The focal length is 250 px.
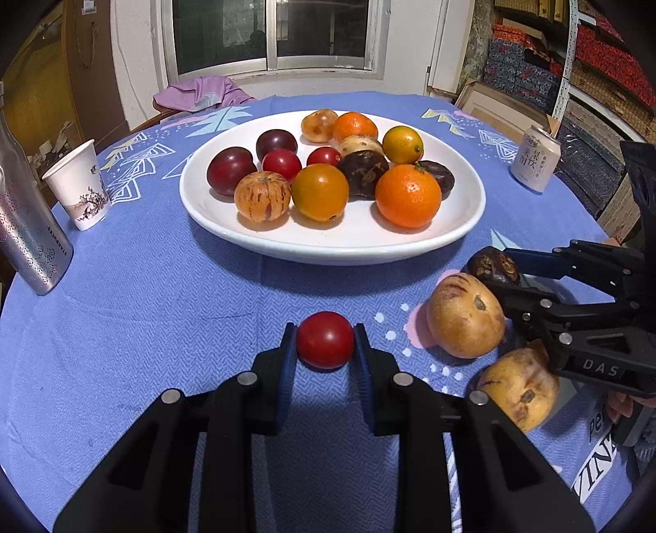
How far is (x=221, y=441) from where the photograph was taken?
48mm

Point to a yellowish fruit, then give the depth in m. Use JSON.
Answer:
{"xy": [518, 388], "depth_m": 0.077}

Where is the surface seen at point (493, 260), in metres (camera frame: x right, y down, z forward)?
(0.110, -0.006, 0.137)

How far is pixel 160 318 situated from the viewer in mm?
128

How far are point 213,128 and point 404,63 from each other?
1288mm

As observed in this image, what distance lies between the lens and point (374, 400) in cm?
6.9

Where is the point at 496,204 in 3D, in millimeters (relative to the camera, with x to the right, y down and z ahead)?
(189, -72, 223)

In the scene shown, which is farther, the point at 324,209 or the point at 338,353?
the point at 324,209

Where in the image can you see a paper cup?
[79,185]

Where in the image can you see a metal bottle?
(28, 234)

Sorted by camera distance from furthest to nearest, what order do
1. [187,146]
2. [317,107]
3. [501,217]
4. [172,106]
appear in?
[172,106], [317,107], [187,146], [501,217]

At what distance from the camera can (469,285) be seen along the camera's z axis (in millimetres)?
113

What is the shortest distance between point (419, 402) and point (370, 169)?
5.91 inches

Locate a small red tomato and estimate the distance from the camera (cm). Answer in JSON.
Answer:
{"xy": [324, 339], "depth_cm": 10.6}

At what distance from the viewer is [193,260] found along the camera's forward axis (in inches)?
6.20

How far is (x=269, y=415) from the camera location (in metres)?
0.063

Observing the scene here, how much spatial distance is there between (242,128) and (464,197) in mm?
236

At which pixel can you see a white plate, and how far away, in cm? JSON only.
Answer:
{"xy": [459, 230], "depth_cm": 12.7}

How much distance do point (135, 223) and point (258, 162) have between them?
135 mm

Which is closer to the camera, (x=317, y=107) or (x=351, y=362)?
(x=351, y=362)

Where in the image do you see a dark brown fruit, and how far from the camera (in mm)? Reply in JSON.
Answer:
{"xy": [492, 265], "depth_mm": 135}

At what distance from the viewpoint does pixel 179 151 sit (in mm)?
276

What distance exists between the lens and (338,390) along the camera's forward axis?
11.1 cm
